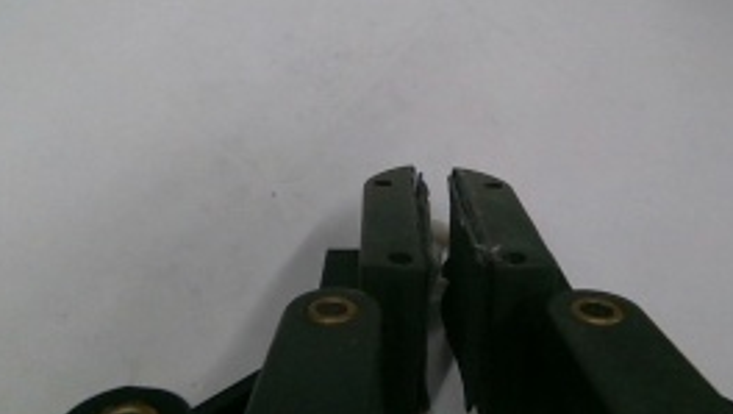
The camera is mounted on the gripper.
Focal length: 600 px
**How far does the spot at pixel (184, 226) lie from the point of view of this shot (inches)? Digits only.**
4.4

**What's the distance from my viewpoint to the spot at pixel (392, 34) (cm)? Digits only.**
14.2

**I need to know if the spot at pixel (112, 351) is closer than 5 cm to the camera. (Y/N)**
N.

